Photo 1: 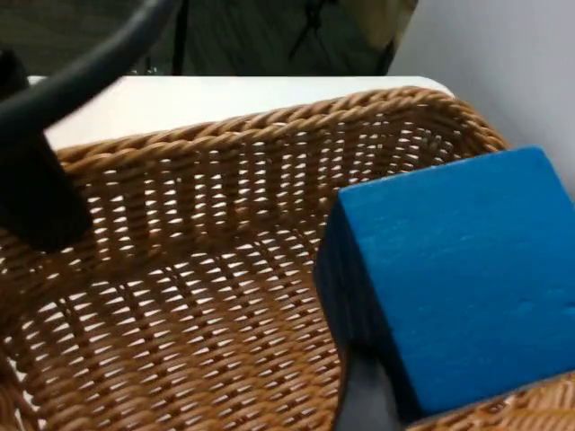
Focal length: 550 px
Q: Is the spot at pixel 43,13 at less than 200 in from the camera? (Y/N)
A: Y.
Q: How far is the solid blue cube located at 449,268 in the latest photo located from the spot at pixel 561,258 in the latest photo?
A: 1.0 in.
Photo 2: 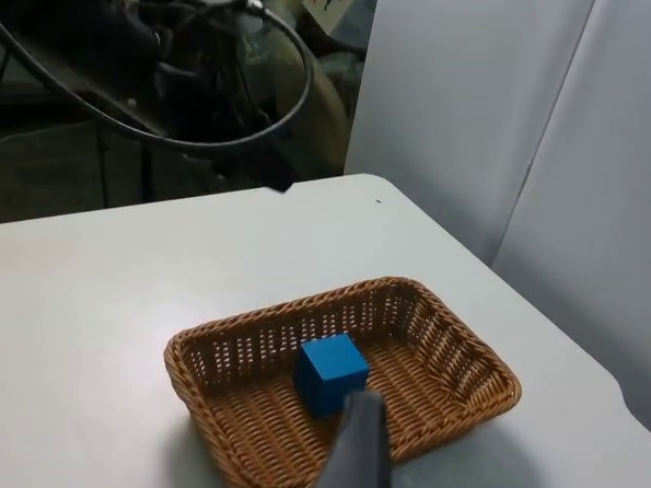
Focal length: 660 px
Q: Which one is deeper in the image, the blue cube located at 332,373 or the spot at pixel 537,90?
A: The spot at pixel 537,90.
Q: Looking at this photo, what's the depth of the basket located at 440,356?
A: 27.5 in.
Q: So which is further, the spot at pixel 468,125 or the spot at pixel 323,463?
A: The spot at pixel 468,125.
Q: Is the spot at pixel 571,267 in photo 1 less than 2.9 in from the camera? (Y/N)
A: N.
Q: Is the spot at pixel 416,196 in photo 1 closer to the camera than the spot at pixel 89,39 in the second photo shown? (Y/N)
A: Y.
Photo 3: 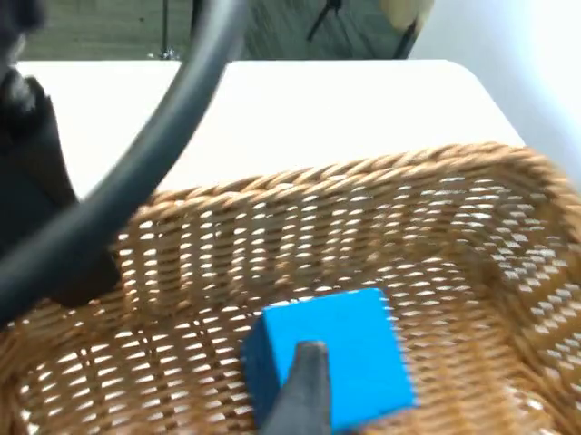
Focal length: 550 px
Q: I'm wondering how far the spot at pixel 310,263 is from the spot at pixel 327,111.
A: 10.6 in.
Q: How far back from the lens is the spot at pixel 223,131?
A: 20.9 in.
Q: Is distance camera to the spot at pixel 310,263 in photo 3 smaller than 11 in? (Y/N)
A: N.
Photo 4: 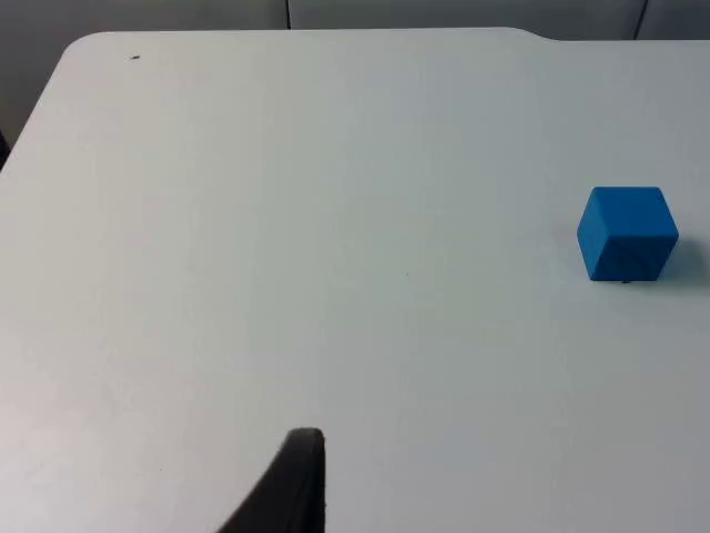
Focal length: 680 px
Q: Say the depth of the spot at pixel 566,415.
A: 17.4 in.
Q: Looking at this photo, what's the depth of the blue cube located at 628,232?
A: 19.0 in.
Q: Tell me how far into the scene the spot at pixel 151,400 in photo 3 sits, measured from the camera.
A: 13.1 in.
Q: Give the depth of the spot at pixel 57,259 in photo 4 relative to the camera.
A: 21.3 in.
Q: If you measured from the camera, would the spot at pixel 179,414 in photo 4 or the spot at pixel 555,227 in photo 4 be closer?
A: The spot at pixel 179,414 in photo 4.
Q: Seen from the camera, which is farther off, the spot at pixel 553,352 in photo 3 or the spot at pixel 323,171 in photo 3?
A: The spot at pixel 553,352 in photo 3.
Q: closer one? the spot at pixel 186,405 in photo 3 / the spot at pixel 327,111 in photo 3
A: The spot at pixel 186,405 in photo 3.
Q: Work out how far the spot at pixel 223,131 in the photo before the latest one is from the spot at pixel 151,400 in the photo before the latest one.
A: 11.0 in.
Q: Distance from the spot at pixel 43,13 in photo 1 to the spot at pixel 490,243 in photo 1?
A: 78.9 in.
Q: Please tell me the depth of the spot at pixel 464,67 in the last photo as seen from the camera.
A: 27.8 in.
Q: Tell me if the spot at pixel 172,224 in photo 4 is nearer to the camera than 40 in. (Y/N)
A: Y.
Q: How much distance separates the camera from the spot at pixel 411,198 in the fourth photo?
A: 22.8 in.
